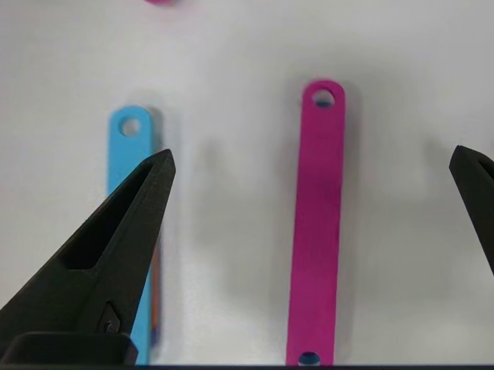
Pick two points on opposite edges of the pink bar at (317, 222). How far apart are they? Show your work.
Real span ≈ 1.8 cm
Edges: (295, 221), (339, 224)
Span in the image = √((339 - 295)² + (224 - 221)²) = 44 px
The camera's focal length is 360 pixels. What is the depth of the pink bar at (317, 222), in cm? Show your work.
Distance = focal length × real span / span in the image = 360 × 1.8 / 44 = 14.7 cm
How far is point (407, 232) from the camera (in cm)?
16.0
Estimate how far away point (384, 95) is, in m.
0.170
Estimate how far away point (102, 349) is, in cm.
6.1
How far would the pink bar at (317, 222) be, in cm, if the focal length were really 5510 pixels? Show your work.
Distance = focal length × real span / span in the image = 5510 × 1.8 / 44 = 225.4 cm
